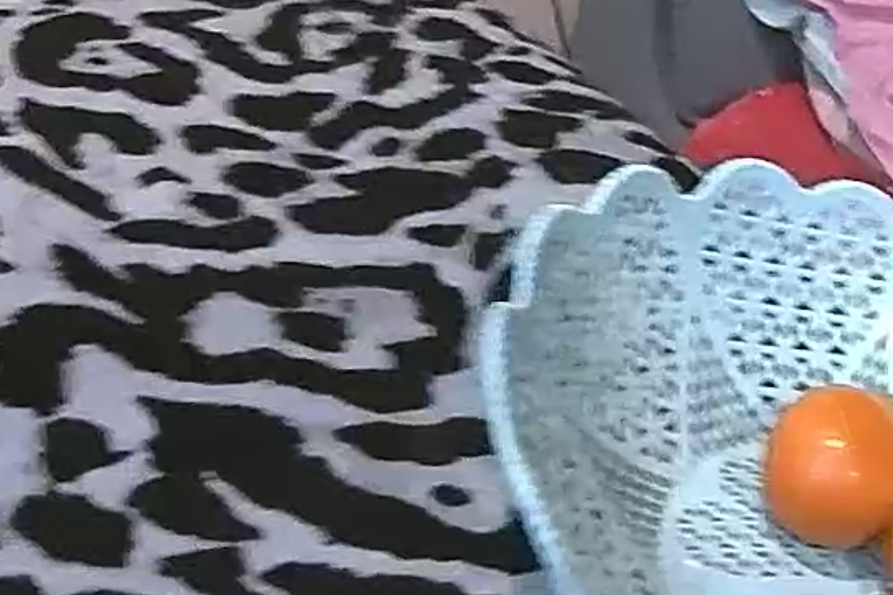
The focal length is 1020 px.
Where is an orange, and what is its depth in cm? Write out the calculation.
Location: (839, 455)
Edges: (816, 543), (859, 387)
Apparent size = √((859 − 816)² + (543 − 387)²) = 162 px
True size ≈ 4.0 cm
Distance = focal length × true size ÷ apparent size = 1020 × 4.0 ÷ 162 = 25.2 cm
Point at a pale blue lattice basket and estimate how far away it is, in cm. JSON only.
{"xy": [648, 345], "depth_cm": 26.7}
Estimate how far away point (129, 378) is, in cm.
24.2
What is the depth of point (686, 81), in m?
1.385
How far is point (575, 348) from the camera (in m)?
0.242
